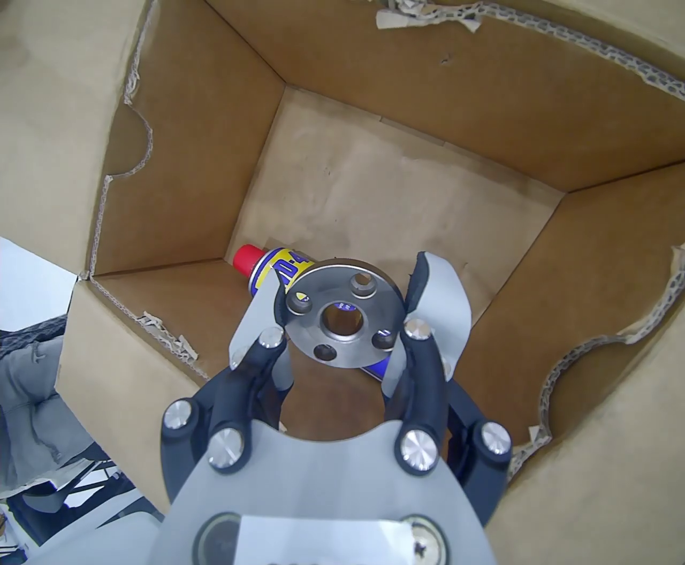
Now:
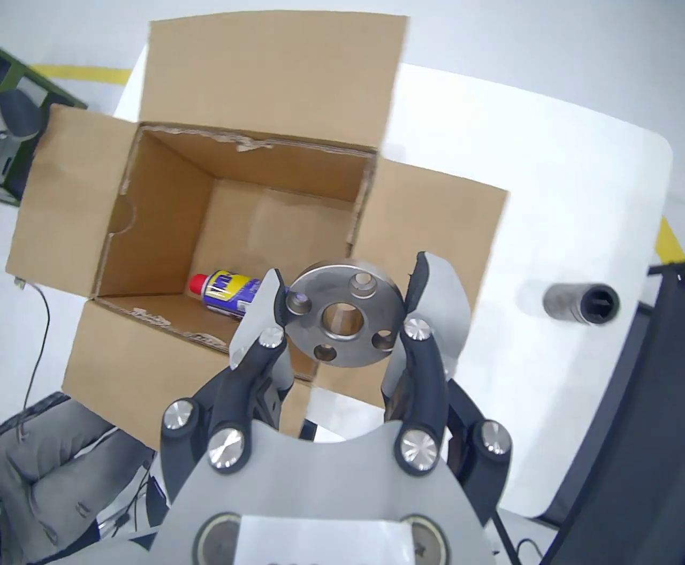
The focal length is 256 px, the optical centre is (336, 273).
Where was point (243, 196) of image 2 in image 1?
[330, 125]
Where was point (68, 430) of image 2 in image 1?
hidden
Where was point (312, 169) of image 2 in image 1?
[523, 106]
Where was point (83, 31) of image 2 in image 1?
out of view
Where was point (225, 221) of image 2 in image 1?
[295, 164]
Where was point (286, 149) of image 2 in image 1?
[511, 38]
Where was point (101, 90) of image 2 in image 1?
out of view
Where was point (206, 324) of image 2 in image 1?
hidden
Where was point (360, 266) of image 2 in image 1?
moved
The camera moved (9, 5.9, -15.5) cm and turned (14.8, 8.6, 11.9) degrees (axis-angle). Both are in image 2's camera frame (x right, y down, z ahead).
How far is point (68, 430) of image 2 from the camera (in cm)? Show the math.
In image 1: hidden, so can't triangulate
Depth by eye: about 61.0 cm
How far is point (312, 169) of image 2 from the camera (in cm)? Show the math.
In image 1: (523, 106)
Lens distortion: too large to triangulate
Depth by eye: about 31.3 cm
